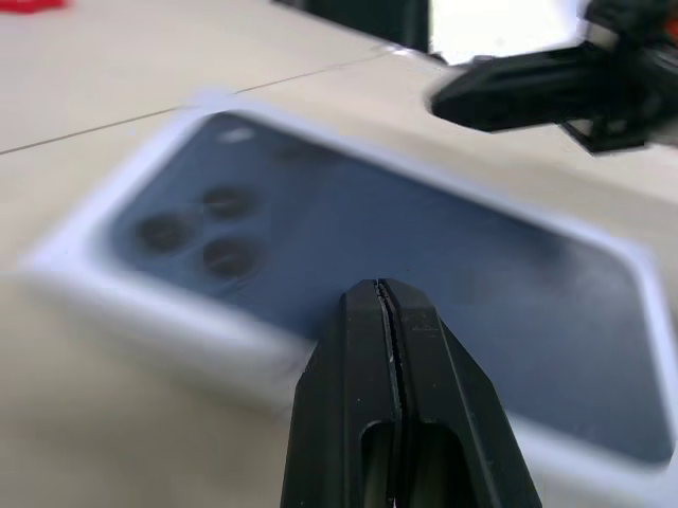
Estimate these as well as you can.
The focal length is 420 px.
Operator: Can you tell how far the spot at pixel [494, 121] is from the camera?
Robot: around 176 mm
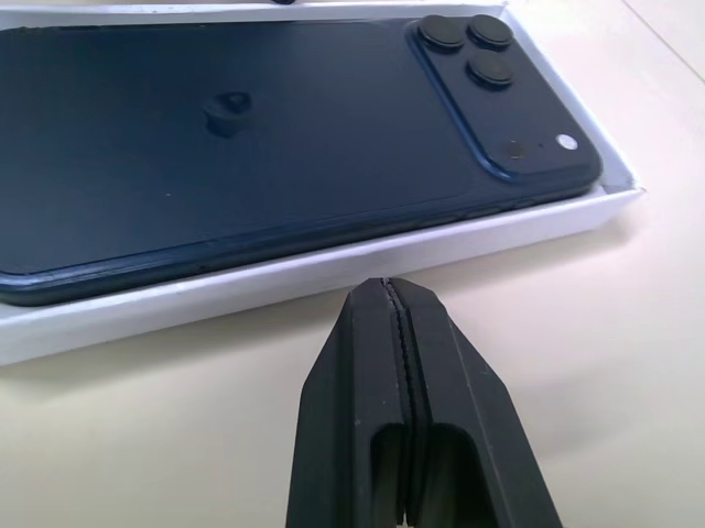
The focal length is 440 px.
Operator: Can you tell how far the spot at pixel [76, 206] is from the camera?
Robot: around 86 mm
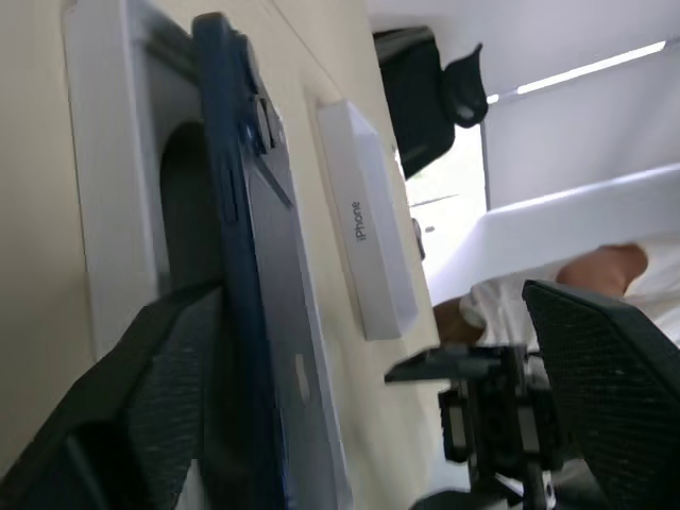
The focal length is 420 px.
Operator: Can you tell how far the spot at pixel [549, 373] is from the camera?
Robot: around 90 mm
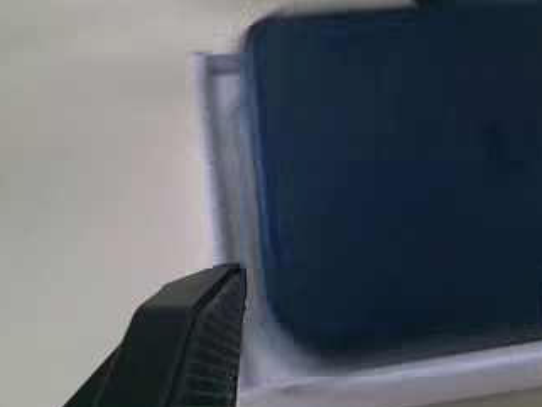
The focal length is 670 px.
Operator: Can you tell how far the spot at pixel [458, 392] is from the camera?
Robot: around 127 mm
